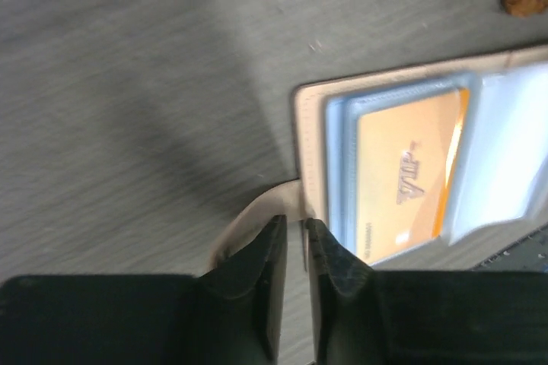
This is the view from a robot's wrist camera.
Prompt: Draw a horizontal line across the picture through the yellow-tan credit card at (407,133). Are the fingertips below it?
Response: Yep

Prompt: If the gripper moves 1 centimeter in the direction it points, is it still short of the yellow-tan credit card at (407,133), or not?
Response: Yep

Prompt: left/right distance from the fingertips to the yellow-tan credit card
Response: Right by 5.1 centimeters

